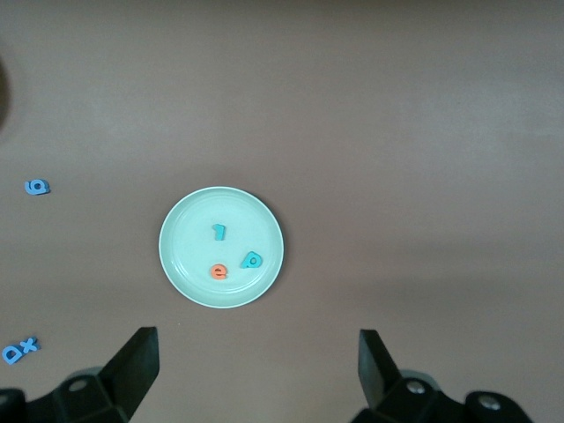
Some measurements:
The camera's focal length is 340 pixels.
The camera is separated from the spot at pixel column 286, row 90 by 21.1 in.
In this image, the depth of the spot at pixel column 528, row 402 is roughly 23.5 in.
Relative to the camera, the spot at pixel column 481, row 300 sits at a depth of 22.6 in.
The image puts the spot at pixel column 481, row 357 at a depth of 23.1 in.
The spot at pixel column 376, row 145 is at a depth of 21.4 in.
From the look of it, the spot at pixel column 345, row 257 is 22.4 in from the camera.
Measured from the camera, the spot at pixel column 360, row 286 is 22.6 in away.
